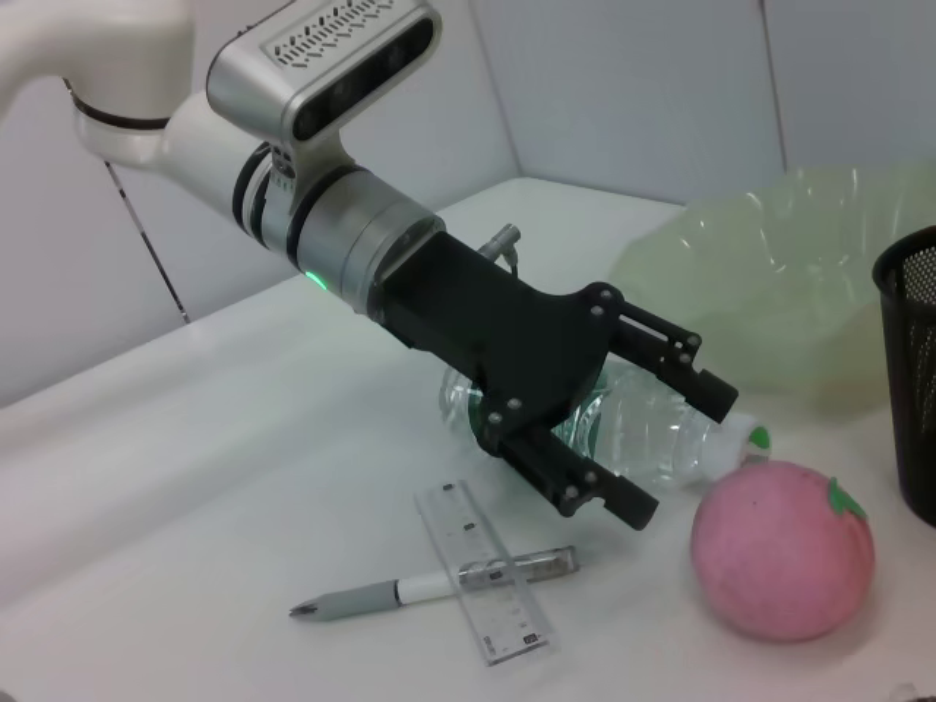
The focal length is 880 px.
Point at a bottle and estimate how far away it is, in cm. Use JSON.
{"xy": [635, 424], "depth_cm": 42.2}
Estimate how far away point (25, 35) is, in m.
0.38
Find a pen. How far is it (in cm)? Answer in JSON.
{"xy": [550, 563], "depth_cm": 39.8}
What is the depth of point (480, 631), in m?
0.36
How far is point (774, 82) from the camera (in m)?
0.61
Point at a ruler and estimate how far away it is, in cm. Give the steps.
Location: (505, 617)
Edge pixels: (451, 583), (510, 557)
Size in the image = √((510 − 451)² + (583 − 557)²) = 64 px
Physical size ≈ 2.9 cm
Depth = focal length × physical size / size in the image = 880 × 2.9 / 64 = 39.9 cm
